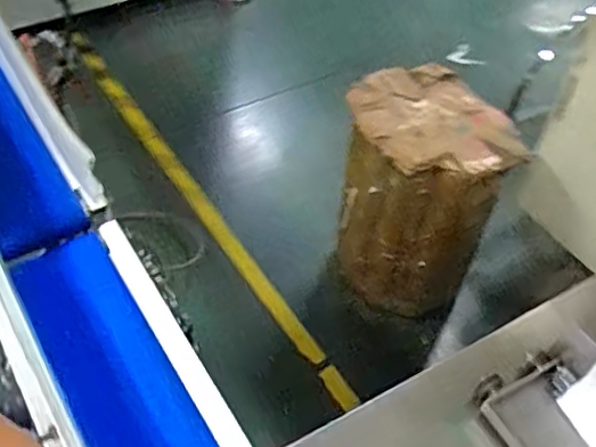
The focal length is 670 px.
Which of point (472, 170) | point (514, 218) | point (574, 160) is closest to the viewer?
point (472, 170)

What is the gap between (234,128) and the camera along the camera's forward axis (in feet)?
7.489

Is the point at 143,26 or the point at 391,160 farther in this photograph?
the point at 143,26

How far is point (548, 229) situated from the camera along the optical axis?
1715 mm

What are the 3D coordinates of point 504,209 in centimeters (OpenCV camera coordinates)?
(53.4, -3.7, 173.2)

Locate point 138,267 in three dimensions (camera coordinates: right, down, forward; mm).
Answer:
(-189, 52, 796)

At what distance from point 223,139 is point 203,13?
2.152 ft

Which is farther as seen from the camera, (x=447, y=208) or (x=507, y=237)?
(x=507, y=237)

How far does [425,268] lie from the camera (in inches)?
62.94

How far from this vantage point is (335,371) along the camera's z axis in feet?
5.295

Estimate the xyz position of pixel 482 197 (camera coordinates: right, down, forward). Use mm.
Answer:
(394, -55, 1428)

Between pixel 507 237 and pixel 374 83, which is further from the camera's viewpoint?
pixel 507 237

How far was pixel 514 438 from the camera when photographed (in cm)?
70.7

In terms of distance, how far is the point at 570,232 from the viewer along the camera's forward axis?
1687mm

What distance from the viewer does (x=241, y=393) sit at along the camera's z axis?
5.377ft

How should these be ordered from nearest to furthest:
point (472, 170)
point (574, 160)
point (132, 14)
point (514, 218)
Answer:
point (472, 170)
point (574, 160)
point (514, 218)
point (132, 14)

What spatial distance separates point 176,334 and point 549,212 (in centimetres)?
119.5

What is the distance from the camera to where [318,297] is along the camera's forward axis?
169.9 cm

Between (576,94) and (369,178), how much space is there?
0.466 metres

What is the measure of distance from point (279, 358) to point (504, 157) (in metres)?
0.721

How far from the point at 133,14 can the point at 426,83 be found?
1571 mm

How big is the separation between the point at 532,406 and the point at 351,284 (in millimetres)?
934

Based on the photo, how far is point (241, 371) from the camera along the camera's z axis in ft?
5.351
